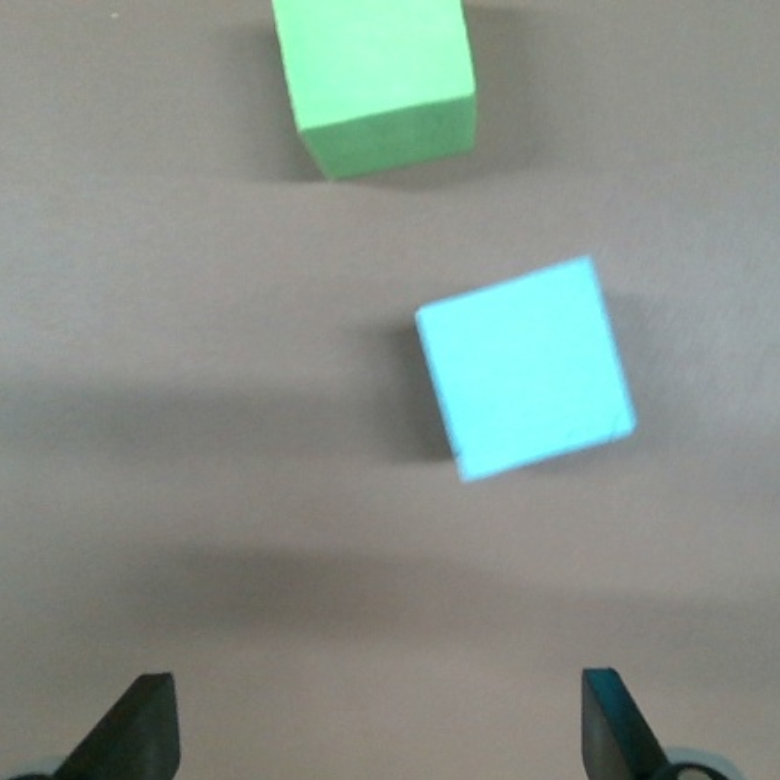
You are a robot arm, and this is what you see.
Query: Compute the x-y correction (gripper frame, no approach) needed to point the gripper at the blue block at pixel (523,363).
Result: Right 0.042 m, then up 0.074 m
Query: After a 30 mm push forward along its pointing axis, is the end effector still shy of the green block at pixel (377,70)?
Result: Yes
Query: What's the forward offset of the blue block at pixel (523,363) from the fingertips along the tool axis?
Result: 0.066 m
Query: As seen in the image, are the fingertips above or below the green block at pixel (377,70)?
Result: Below
